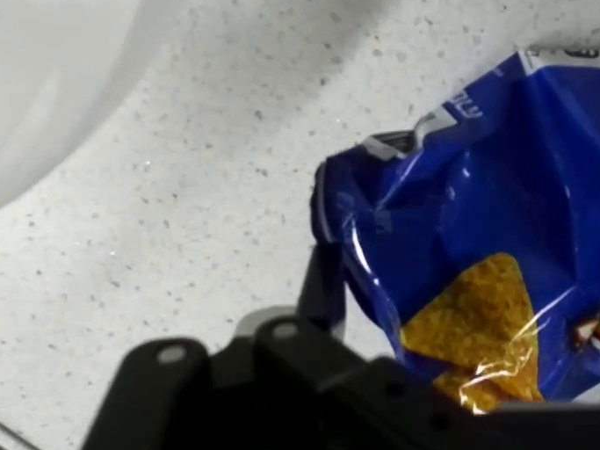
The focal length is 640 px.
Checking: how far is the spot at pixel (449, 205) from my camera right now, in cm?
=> It's roughly 16.2 centimetres from the lens.
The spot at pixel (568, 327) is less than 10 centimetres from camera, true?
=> no
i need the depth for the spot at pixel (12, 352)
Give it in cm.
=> It's about 29.4 centimetres away.
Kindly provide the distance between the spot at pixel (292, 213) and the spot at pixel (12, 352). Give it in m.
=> Estimated: 0.146 metres.
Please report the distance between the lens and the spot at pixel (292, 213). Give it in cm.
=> The camera is 22.8 centimetres from the spot at pixel (292, 213).
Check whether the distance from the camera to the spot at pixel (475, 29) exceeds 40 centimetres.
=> no
